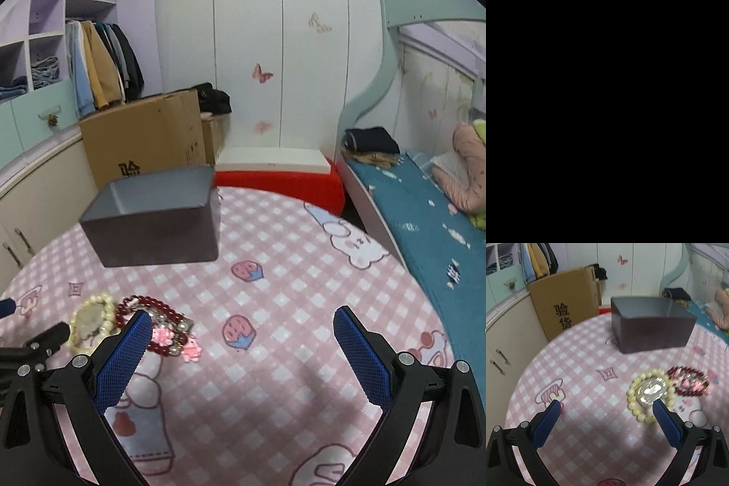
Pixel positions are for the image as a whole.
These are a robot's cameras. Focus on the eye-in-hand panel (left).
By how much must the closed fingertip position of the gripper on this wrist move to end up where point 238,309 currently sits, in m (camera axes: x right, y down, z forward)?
(-0.003, 0.018, 0.069)

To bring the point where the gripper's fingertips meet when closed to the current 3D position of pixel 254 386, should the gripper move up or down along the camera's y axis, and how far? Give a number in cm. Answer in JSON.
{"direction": "down", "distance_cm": 6.5}

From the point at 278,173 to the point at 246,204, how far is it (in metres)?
0.968

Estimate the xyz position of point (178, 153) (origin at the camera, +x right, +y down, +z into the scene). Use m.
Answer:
(-0.243, -0.336, 0.798)

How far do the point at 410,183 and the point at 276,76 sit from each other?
0.988 m

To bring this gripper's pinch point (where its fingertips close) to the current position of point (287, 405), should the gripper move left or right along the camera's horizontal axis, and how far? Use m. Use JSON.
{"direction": "right", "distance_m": 0.032}

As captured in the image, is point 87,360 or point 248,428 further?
point 248,428

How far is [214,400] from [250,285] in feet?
0.364

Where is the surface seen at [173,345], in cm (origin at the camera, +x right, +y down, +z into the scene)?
(-5.5, 8.1, 16.5)

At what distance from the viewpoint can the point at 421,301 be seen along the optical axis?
18.2 cm

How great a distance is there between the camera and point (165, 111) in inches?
26.29

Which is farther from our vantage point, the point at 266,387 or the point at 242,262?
the point at 242,262

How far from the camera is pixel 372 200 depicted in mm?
905

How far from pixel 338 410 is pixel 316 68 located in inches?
60.84

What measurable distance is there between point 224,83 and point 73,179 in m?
1.030

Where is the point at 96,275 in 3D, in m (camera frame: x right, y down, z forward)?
(-0.173, 0.038, 0.232)

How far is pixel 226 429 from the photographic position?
12.0 cm

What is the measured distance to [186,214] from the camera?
20.1 cm

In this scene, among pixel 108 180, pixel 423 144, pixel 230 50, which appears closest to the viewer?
pixel 108 180

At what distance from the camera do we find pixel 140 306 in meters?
0.188

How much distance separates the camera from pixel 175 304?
0.666 feet

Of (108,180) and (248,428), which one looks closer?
(248,428)

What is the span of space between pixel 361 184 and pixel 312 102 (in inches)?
24.92

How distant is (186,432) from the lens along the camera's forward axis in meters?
0.118

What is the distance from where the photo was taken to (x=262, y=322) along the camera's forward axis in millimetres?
187

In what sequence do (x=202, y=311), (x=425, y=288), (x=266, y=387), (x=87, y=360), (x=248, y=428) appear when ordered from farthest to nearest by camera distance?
(x=425, y=288)
(x=202, y=311)
(x=266, y=387)
(x=248, y=428)
(x=87, y=360)

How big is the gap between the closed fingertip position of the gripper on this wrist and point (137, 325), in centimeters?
5.9
